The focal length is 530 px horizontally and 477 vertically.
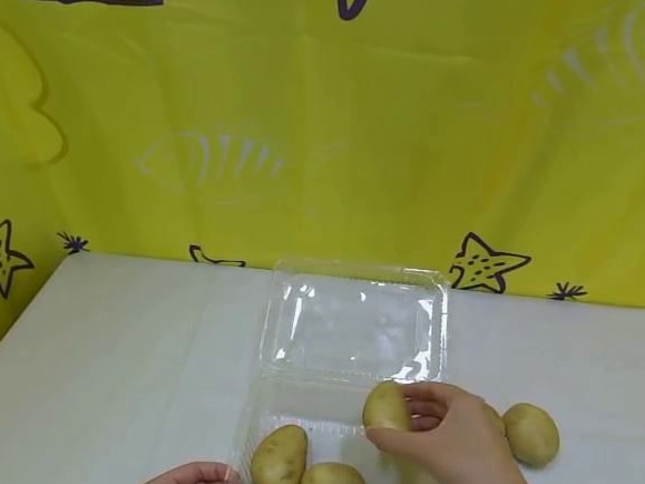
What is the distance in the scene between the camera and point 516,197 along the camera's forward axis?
1.765 feet

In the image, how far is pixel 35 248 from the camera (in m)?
0.647

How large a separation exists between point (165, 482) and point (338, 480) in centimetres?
13.4

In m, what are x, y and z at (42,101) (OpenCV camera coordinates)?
(-0.269, -0.149, 0.513)

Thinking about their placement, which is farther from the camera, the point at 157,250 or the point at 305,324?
the point at 157,250

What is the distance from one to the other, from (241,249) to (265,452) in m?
0.291

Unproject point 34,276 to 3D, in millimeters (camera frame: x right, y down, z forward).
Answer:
(-367, 47, 650)

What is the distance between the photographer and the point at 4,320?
0.613m

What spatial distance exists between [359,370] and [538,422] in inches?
6.42

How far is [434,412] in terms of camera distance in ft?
1.383

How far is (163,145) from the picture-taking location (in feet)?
1.749

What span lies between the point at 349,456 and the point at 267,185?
31.0cm

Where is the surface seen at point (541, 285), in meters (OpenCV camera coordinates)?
(0.249, 0.057, 0.611)

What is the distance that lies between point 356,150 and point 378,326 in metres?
0.190

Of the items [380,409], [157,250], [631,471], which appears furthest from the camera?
[157,250]

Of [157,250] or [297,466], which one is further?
[157,250]

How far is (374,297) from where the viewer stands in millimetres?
526

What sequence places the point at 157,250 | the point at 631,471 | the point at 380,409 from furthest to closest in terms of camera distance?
the point at 157,250, the point at 631,471, the point at 380,409

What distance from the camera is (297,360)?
49.8 cm

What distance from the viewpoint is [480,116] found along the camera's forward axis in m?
0.478

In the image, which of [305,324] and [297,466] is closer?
[297,466]

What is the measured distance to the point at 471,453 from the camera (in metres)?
0.330

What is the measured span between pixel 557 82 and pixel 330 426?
1.236 feet
